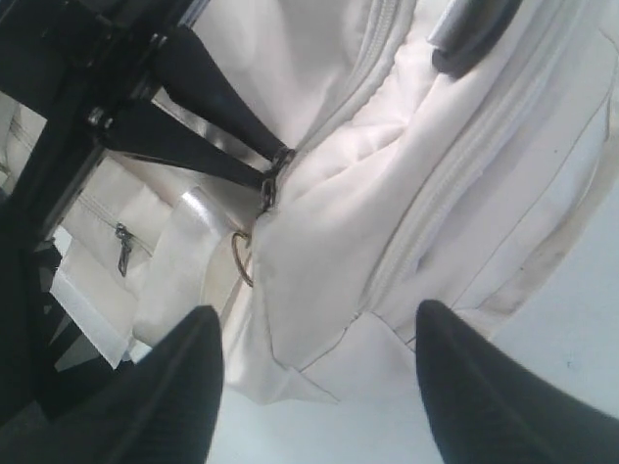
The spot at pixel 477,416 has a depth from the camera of 7.5 cm.
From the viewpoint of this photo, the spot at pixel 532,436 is 6.5 cm away.
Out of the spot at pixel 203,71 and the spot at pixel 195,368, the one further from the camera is the spot at pixel 203,71.
